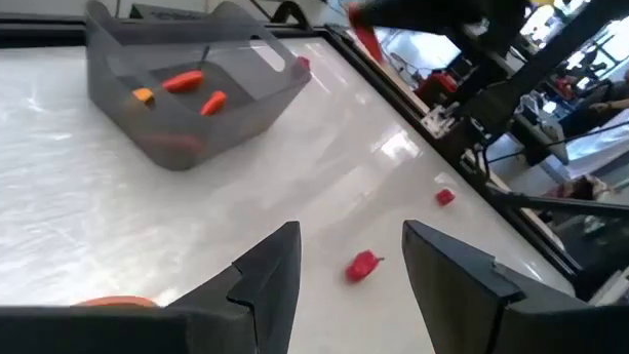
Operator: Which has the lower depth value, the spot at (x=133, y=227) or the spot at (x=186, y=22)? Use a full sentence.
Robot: Between the spot at (x=133, y=227) and the spot at (x=186, y=22), the one closer to the camera is the spot at (x=133, y=227).
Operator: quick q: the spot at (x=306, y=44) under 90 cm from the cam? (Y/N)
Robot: Y
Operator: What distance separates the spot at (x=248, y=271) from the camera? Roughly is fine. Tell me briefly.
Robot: The spot at (x=248, y=271) sits 7 cm from the camera.
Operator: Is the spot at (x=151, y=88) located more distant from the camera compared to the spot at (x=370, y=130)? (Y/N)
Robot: N
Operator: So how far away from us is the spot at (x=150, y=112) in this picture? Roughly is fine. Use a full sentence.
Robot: The spot at (x=150, y=112) has a depth from the camera of 26 cm.
